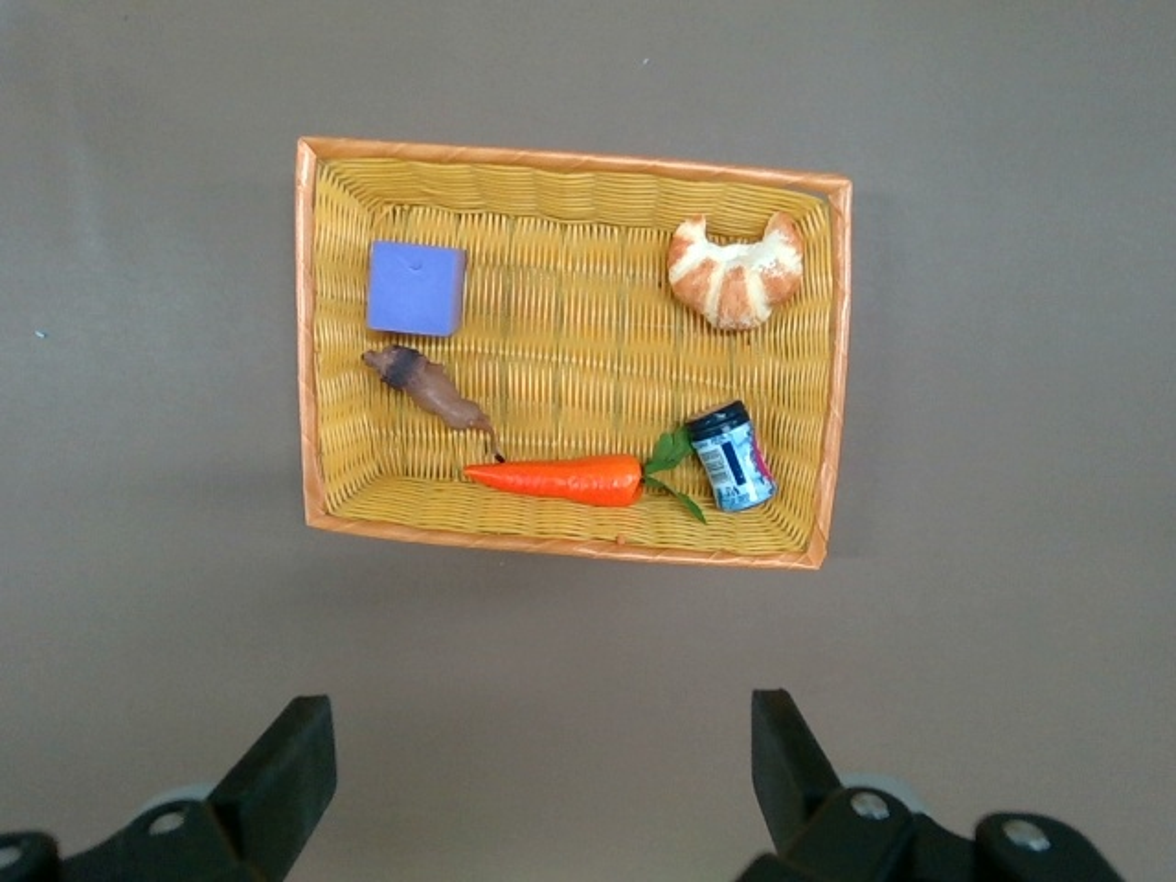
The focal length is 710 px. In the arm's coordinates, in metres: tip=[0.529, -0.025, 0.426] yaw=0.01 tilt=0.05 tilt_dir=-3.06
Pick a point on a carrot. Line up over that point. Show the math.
Carrot: pixel (610, 478)
Where the gripper would land: (597, 458)
Offset right in the picture ≈ 0.010 m
Offset up in the picture ≈ -0.015 m
Picture right, in the arm's axes = (cos(yaw), sin(yaw)) = (cos(0.01), sin(0.01)) = (1.000, 0.010)
Picture up, in the arm's axes = (-sin(yaw), cos(yaw)) = (-0.010, 1.000)
Move = offset right × picture right + offset up × picture up = 0.010 × (1.000, 0.010) + (-0.015) × (-0.010, 1.000) = (0.010, -0.015) m
New position = tip + move = (0.529, -0.025) + (0.010, -0.015) = (0.539, -0.040) m
Length of the move = √(0.010² + (-0.015)²) = 0.018 m
Lined up before moving (within 0.02 m)? 0.018 < 0.02, so yes
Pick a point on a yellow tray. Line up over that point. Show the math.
Yellow tray: pixel (577, 350)
Where the gripper would land: (597, 458)
Offset right in the picture ≈ -0.015 m
Offset up in the picture ≈ 0.085 m
Picture right, in the arm's axes = (cos(yaw), sin(yaw)) = (cos(0.01), sin(0.01)) = (1.000, 0.010)
Picture up, in the arm's axes = (-sin(yaw), cos(yaw)) = (-0.010, 1.000)
Move = offset right × picture right + offset up × picture up = -0.015 × (1.000, 0.010) + 0.085 × (-0.010, 1.000) = (-0.016, 0.085) m
New position = tip + move = (0.529, -0.025) + (-0.016, 0.085) = (0.513, 0.060) m
Length of the move = √((-0.016)² + 0.085²) = 0.086 m
Lined up before moving (within 0.02 m)? 0.086 ≥ 0.02, so no
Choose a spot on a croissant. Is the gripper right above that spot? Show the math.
Croissant: pixel (732, 283)
Where the gripper would land: (597, 458)
Offset right in the picture ≈ 0.100 m
Offset up in the picture ≈ 0.130 m
Picture right, in the arm's axes = (cos(yaw), sin(yaw)) = (cos(0.01), sin(0.01)) = (1.000, 0.010)
Picture up, in the arm's axes = (-sin(yaw), cos(yaw)) = (-0.010, 1.000)
Move = offset right × picture right + offset up × picture up = 0.100 × (1.000, 0.010) + 0.130 × (-0.010, 1.000) = (0.099, 0.131) m
New position = tip + move = (0.529, -0.025) + (0.099, 0.131) = (0.628, 0.106) m
Length of the move = √(0.099² + 0.131²) = 0.164 m
Lined up (within 0.02 m)? 0.164 ≥ 0.02, so no
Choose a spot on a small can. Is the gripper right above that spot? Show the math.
Small can: pixel (724, 441)
Where the gripper would land: (597, 458)
Offset right in the picture ≈ 0.096 m
Offset up in the picture ≈ 0.015 m
Picture right, in the arm's axes = (cos(yaw), sin(yaw)) = (cos(0.01), sin(0.01)) = (1.000, 0.010)
Picture up, in the arm's axes = (-sin(yaw), cos(yaw)) = (-0.010, 1.000)
Move = offset right × picture right + offset up × picture up = 0.096 × (1.000, 0.010) + 0.015 × (-0.010, 1.000) = (0.096, 0.016) m
New position = tip + move = (0.529, -0.025) + (0.096, 0.016) = (0.625, -0.009) m
Length of the move = √(0.096² + 0.016²) = 0.097 m
Lined up (within 0.02 m)? 0.097 ≥ 0.02, so no
